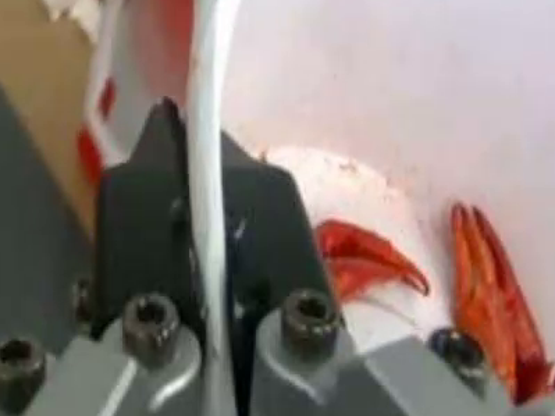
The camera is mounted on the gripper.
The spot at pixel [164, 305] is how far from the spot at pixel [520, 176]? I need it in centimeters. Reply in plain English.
Approximately 18.7 cm.
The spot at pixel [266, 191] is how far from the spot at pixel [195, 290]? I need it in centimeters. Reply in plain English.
Approximately 2.4 cm.
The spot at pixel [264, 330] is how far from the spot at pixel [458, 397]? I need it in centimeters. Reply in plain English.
Approximately 2.6 cm.
